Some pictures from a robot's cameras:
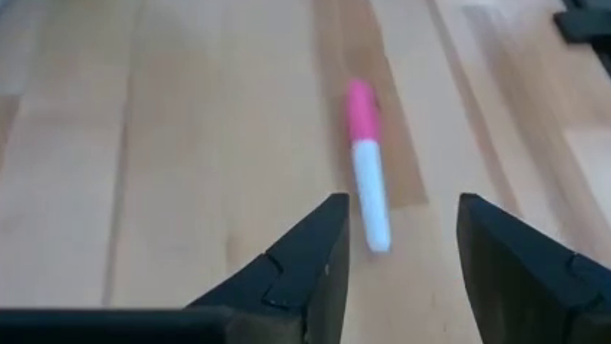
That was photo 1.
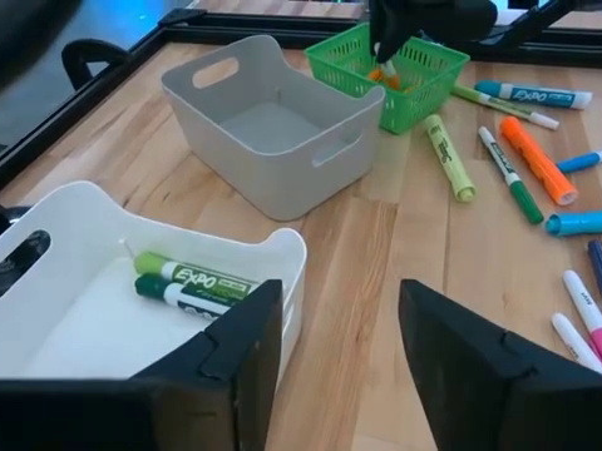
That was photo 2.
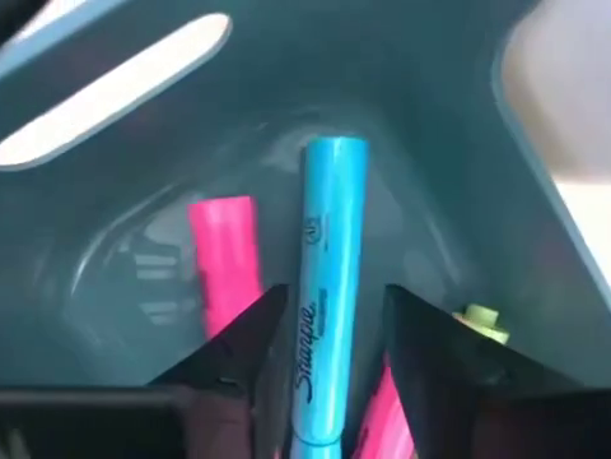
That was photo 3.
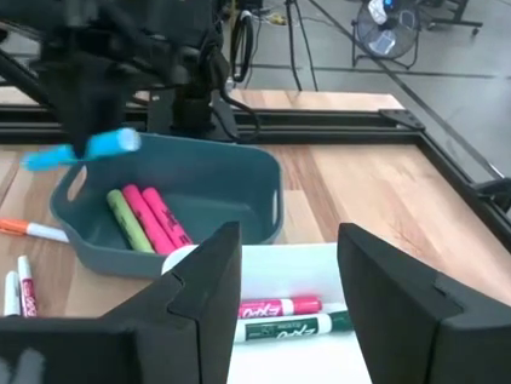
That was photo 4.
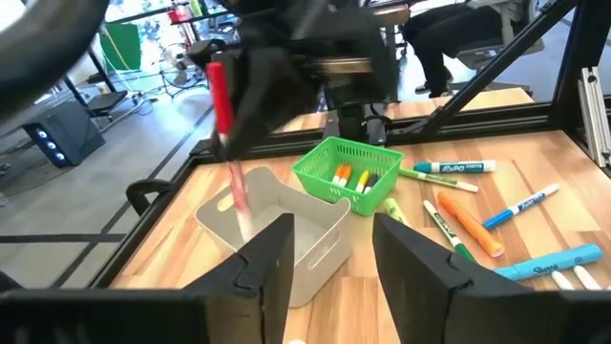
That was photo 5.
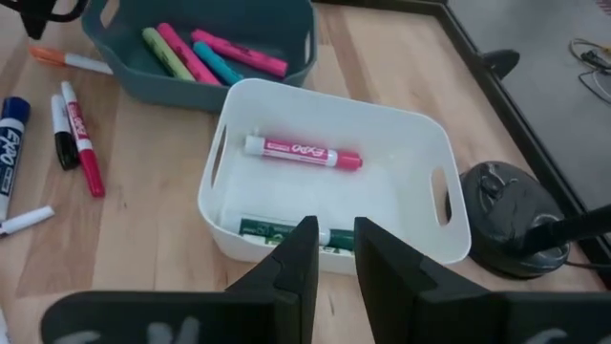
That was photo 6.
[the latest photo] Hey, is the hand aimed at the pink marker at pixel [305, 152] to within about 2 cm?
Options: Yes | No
No
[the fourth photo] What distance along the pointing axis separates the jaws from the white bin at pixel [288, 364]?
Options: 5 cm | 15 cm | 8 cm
15 cm
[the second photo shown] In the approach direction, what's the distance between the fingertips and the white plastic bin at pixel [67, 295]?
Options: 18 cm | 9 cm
18 cm
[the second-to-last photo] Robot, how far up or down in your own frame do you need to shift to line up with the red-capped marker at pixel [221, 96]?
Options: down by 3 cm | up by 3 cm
up by 3 cm
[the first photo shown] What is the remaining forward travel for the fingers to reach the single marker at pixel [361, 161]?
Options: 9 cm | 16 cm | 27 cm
9 cm
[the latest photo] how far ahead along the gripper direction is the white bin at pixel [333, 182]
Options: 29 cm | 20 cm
20 cm
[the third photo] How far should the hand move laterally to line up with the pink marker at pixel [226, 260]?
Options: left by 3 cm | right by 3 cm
left by 3 cm
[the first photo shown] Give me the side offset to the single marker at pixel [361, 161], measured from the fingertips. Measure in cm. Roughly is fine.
left by 1 cm
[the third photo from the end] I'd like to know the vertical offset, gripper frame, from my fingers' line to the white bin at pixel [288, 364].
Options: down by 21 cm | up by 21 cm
down by 21 cm
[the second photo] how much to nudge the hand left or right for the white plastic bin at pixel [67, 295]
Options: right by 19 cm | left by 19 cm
left by 19 cm
